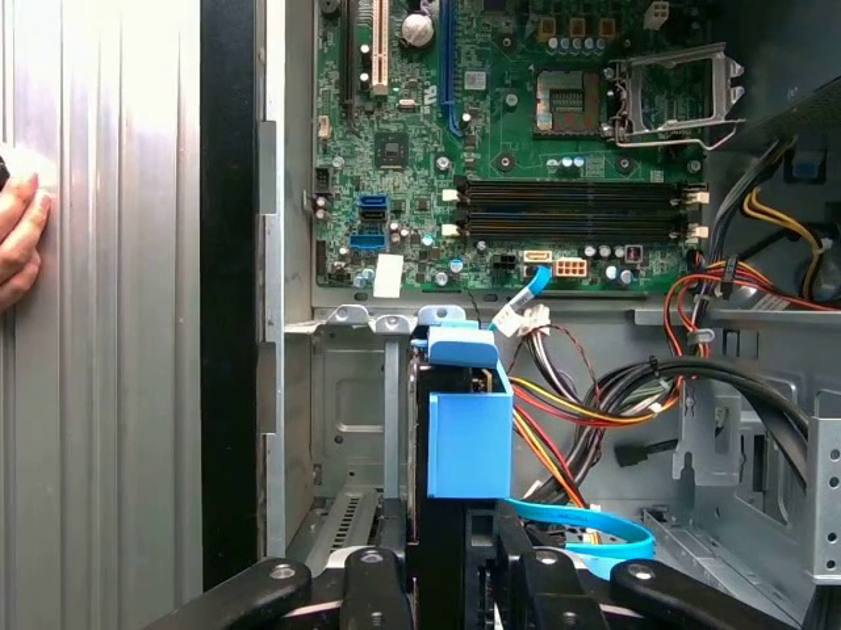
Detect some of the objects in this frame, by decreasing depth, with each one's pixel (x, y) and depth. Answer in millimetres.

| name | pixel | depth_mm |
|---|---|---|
| green computer motherboard | [469, 142] | 321 |
| metal CPU socket bracket | [630, 72] | 315 |
| metal computer case | [726, 508] | 297 |
| black cable bundle | [785, 421] | 234 |

